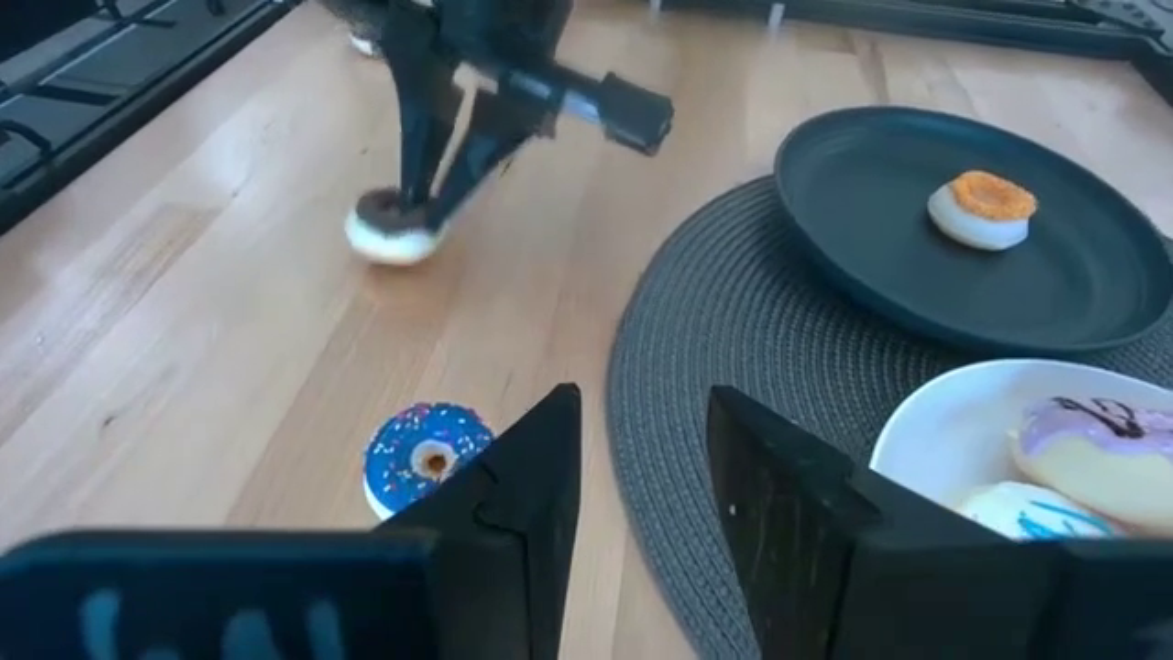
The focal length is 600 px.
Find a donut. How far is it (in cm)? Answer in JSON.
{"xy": [429, 440], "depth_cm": 21.3}
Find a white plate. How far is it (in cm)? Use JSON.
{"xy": [942, 448], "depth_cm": 23.1}
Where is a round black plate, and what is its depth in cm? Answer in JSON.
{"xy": [1069, 294], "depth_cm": 29.1}
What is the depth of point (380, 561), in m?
0.035
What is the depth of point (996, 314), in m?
0.281
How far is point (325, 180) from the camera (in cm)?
33.4
